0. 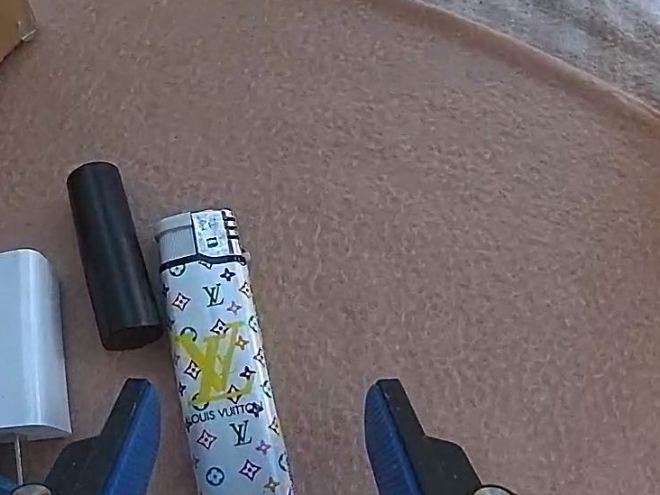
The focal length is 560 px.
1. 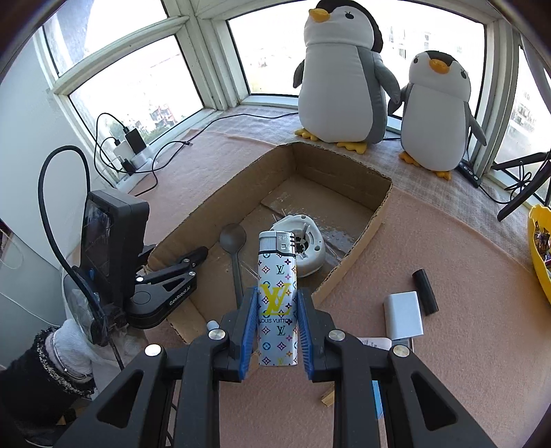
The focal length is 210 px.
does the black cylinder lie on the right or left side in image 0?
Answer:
left
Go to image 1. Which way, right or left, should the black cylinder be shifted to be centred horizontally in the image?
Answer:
left
